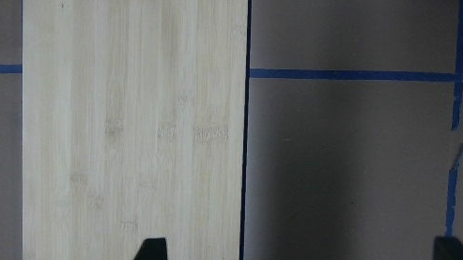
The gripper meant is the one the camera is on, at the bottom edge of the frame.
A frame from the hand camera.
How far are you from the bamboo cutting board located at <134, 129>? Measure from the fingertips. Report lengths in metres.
0.345
